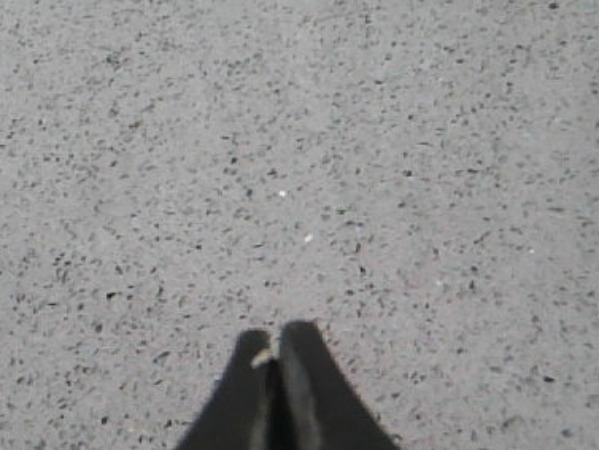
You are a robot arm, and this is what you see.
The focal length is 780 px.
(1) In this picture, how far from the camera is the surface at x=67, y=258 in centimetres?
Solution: Close to 25.6 cm.
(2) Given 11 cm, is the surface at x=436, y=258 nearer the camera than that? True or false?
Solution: False
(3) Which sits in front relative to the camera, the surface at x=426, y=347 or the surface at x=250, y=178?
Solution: The nearer one is the surface at x=426, y=347.
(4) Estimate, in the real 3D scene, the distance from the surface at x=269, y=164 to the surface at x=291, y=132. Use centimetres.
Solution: Roughly 1.5 cm in a straight line.
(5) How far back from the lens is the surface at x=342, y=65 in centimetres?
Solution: Its depth is about 28.8 cm.
